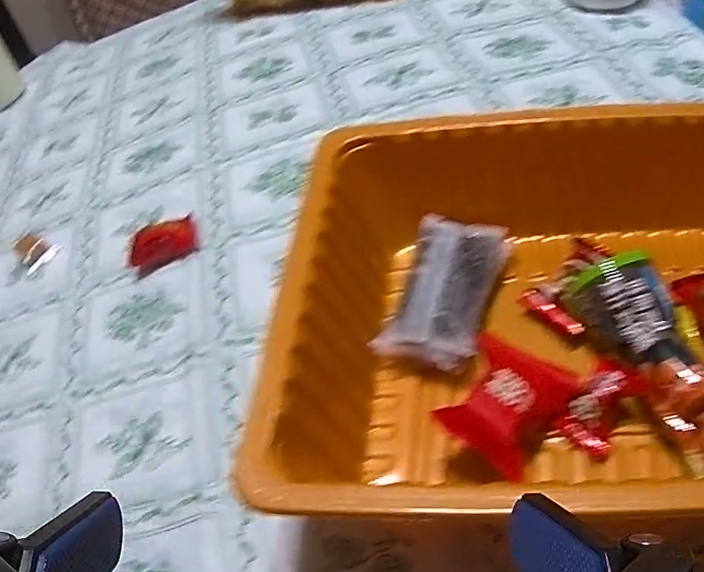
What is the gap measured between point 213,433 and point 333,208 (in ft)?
0.405

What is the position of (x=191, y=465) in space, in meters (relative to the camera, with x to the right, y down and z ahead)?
(-0.077, 0.085, 0.306)

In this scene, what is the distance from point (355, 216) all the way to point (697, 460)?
0.201 m

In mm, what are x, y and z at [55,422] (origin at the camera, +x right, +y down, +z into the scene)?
(-167, 75, 346)

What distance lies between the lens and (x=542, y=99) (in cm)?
44.1

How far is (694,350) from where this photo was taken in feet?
0.910

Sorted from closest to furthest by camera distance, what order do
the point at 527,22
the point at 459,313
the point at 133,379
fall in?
1. the point at 459,313
2. the point at 133,379
3. the point at 527,22

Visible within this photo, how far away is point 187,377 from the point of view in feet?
1.132

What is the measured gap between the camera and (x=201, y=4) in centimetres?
72.7

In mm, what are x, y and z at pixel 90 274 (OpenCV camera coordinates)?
(-176, -9, 428)

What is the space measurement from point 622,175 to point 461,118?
8.8 cm

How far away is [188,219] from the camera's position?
42.3cm

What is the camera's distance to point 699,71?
429mm

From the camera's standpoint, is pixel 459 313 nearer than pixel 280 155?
Yes

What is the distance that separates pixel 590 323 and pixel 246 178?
26.1cm

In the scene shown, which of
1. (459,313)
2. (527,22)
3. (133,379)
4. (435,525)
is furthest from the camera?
(527,22)

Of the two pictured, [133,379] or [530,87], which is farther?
[530,87]

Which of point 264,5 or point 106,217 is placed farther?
point 264,5

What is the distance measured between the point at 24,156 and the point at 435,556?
53.5 centimetres

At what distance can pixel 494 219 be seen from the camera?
354mm

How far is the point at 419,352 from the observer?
30.2cm

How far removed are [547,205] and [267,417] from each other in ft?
0.634

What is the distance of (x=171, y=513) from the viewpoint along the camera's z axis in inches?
11.47
